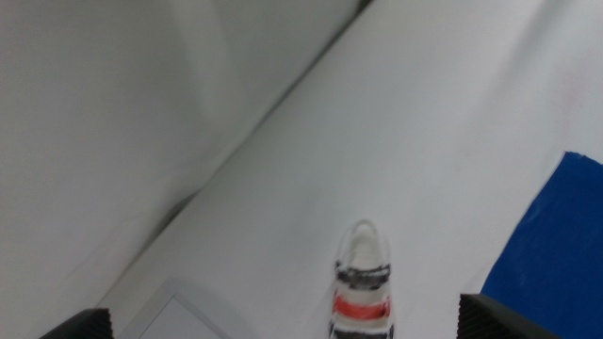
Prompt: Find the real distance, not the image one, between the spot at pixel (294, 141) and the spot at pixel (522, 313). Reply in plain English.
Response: The distance is about 26.0 centimetres.

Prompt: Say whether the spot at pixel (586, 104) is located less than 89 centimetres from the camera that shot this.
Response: Yes

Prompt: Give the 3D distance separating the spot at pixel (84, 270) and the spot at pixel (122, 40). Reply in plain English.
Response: roughly 18.2 centimetres

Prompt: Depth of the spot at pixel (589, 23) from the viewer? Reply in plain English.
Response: The camera is 43.5 centimetres from the spot at pixel (589, 23).

